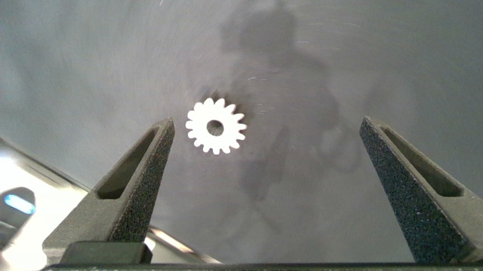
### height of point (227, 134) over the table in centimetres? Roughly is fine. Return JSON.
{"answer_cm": 3}

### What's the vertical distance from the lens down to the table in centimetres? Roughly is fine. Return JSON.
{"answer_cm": 21}

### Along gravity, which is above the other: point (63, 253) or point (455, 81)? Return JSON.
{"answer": "point (63, 253)"}

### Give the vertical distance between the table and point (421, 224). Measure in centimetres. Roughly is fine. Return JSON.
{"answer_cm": 15}

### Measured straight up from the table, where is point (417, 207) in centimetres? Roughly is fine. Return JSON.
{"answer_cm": 15}

